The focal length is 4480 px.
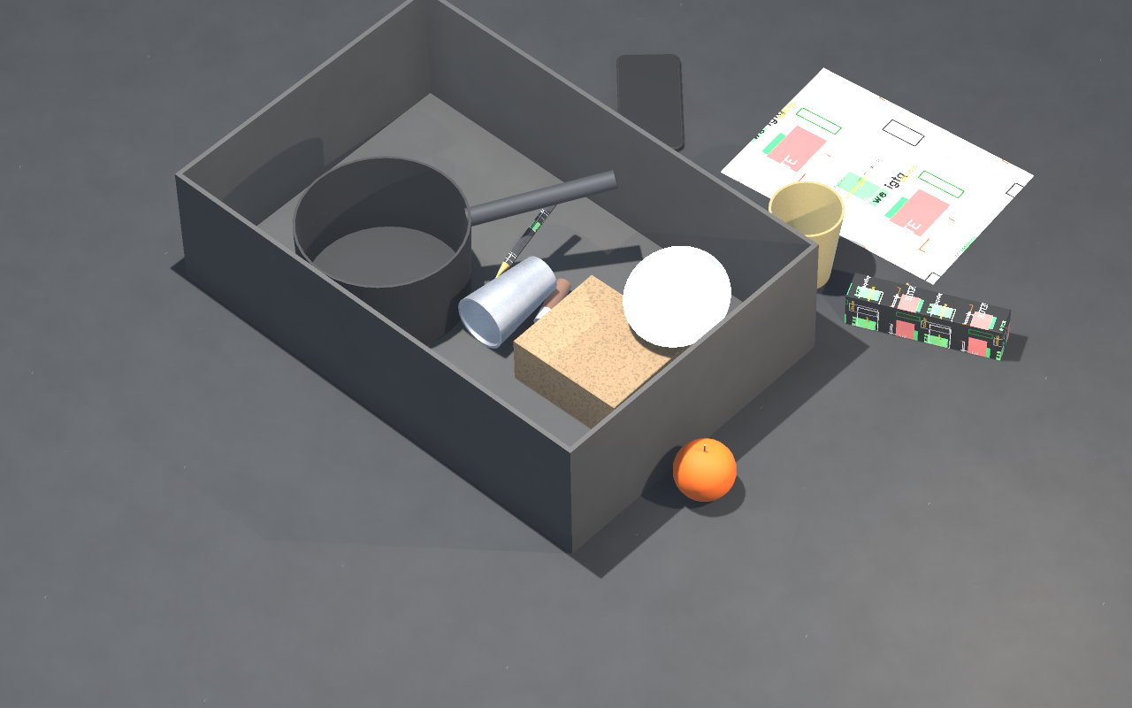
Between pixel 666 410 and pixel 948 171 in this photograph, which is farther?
pixel 948 171

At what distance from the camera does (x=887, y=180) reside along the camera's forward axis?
17.040 feet

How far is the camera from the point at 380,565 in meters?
4.832

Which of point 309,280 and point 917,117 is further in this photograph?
point 917,117

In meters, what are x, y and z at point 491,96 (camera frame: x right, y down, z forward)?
(-0.087, -0.298, 5.199)

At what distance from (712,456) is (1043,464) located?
37.1cm

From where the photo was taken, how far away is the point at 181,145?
5.247 m

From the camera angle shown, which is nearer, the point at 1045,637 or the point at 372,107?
the point at 1045,637

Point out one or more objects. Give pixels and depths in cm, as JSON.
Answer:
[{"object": "pot", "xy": [408, 235], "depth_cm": 513.8}, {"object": "phone", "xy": [652, 95], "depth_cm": 527.8}]

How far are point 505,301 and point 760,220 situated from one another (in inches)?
11.79

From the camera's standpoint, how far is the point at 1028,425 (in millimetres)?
4948

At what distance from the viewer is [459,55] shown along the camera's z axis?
5.195 meters

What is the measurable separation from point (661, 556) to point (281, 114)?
69.0 cm

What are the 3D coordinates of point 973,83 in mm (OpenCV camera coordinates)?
(481, -319, 5294)

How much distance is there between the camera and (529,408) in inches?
195.69

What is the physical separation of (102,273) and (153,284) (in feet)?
0.204

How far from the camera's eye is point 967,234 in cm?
513.7

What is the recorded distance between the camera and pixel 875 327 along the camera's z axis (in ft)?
16.530
